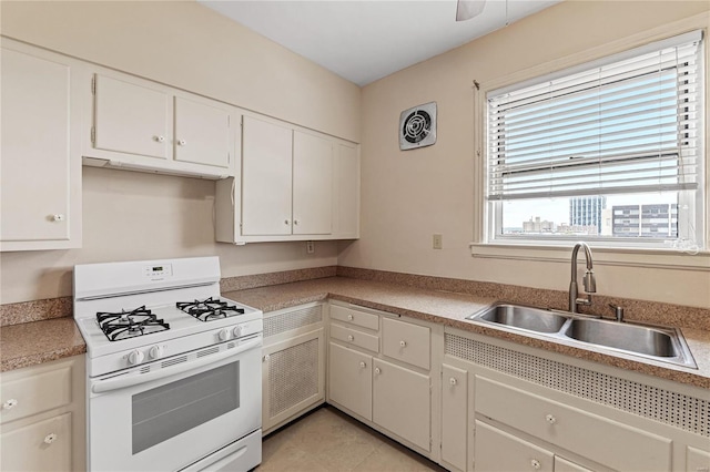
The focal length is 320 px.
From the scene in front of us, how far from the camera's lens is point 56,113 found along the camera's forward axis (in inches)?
58.6

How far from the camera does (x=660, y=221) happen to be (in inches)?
67.2

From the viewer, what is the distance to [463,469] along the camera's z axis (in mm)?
1689

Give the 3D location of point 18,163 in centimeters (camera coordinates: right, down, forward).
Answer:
(-146, -32, 141)

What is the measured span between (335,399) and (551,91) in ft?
8.22

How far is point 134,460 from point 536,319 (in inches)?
84.2

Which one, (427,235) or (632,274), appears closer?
(632,274)

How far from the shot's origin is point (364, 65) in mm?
2676

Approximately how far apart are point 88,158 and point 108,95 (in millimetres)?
338

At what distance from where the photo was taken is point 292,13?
2057 mm

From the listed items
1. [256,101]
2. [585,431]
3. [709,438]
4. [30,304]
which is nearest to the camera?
[709,438]

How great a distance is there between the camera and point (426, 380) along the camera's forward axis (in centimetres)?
183

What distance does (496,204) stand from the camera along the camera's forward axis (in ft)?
7.52

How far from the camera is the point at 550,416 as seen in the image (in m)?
1.40

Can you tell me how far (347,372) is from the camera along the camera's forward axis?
7.35ft

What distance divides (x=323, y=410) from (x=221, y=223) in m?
1.57

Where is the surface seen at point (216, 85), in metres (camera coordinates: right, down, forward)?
(-0.87, -0.95, 2.04)

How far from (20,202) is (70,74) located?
2.11 ft

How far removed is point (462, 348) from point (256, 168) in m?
1.72

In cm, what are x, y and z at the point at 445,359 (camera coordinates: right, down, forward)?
(49, 67, 175)

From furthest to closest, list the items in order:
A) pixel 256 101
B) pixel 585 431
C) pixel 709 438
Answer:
pixel 256 101 → pixel 585 431 → pixel 709 438

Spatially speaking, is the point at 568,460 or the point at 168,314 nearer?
the point at 568,460

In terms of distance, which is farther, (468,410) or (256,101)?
(256,101)
